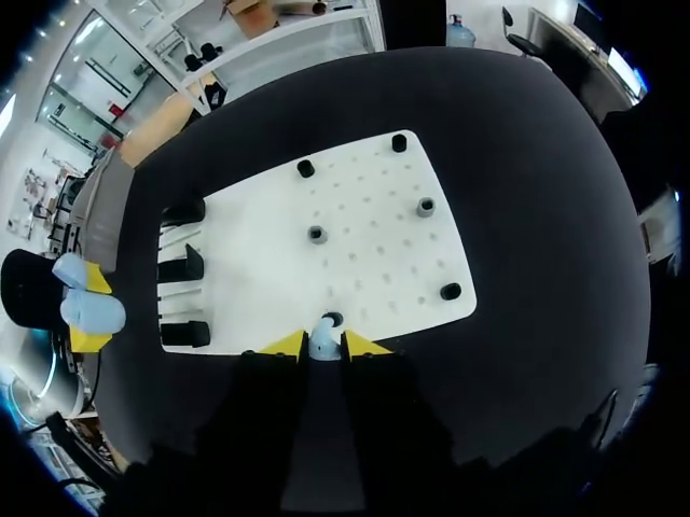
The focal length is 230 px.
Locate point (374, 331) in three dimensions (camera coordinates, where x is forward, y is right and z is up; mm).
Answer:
(145, 29, -54)

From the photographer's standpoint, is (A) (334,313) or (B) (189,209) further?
(B) (189,209)

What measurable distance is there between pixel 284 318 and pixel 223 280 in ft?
0.217

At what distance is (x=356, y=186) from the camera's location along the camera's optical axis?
6.78 inches

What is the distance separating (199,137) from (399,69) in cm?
28.5

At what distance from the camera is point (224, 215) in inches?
7.79

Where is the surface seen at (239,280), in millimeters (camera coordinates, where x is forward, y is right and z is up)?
(177, -76, -24)

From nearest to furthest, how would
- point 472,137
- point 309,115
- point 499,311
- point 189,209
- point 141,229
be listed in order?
1. point 499,311
2. point 472,137
3. point 189,209
4. point 309,115
5. point 141,229

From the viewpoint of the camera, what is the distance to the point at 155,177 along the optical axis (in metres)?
0.271

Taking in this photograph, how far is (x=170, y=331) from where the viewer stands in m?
0.159

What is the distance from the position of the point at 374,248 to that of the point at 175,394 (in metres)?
0.260

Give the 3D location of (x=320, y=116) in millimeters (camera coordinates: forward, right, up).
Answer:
(208, -11, 140)

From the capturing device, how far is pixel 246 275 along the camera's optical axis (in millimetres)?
177

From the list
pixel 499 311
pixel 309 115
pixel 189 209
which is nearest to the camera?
pixel 499 311

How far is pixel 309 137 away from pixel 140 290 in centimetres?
27.9

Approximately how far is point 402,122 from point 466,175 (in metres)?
0.078

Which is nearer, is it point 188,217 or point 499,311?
point 499,311

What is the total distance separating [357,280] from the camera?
0.155 meters

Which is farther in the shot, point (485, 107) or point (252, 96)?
point (252, 96)

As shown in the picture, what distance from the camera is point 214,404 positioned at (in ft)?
0.519

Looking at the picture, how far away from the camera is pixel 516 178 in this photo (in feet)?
0.477

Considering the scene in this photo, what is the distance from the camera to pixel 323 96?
21.7 centimetres

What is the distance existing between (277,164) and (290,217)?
0.063 m
